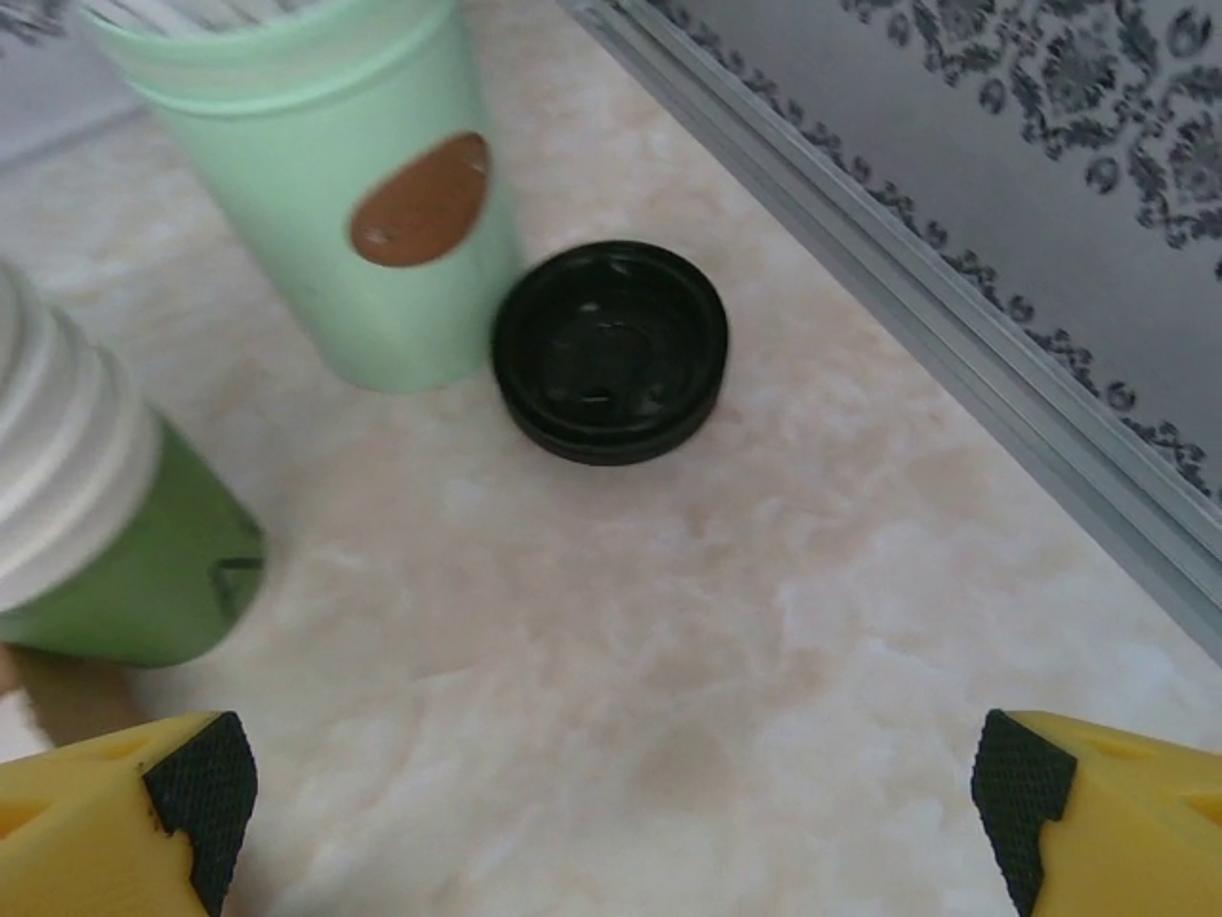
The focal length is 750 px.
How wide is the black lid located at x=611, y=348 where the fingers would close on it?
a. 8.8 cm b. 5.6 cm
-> a
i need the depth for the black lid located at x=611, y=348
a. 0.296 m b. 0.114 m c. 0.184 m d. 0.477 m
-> a
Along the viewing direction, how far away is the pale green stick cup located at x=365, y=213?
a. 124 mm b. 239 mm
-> b
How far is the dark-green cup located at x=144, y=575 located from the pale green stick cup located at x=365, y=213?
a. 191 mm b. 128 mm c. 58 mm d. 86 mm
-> b
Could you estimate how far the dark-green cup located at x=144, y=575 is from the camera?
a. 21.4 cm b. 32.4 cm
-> a
